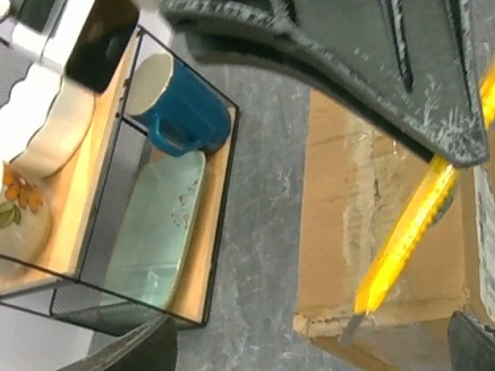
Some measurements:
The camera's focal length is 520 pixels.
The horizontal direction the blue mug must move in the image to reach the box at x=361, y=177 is right.
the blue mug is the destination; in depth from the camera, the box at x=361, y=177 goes farther
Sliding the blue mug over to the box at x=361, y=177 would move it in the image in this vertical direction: down.
